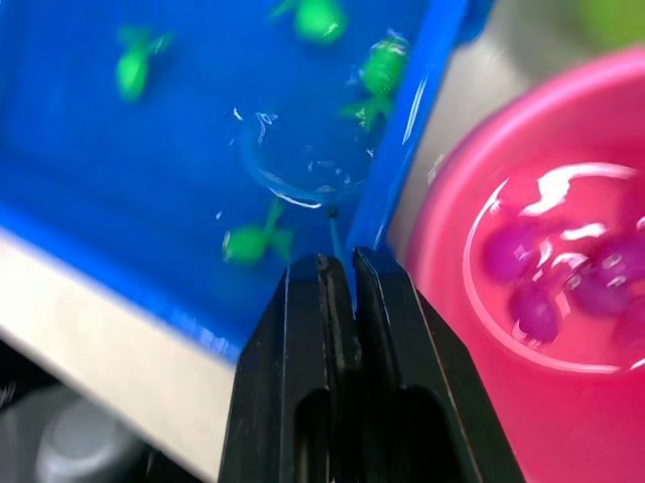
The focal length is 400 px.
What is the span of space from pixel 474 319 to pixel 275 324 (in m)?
0.12

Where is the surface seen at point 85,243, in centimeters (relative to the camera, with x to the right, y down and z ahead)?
(-8.1, 0.2, 13.3)

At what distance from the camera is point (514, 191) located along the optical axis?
0.502ft

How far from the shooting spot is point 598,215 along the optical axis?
5.92 inches

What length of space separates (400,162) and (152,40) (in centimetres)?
16.3

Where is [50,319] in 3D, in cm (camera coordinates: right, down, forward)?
(-18.0, 5.4, 25.8)

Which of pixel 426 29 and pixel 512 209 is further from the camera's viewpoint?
pixel 512 209

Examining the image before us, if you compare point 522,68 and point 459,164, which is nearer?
point 459,164

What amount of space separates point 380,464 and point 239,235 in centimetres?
12.5

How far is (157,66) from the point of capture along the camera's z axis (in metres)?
0.20

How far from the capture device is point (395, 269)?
77mm

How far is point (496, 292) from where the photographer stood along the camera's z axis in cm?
15.8

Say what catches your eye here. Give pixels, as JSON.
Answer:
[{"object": "half-submerged net", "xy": [303, 166]}]

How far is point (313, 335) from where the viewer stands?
0.06m

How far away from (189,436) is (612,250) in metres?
0.23

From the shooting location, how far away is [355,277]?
9.2 cm

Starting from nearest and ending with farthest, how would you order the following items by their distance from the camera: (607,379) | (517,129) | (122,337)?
(517,129)
(607,379)
(122,337)

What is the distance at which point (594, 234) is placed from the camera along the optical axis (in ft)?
0.49
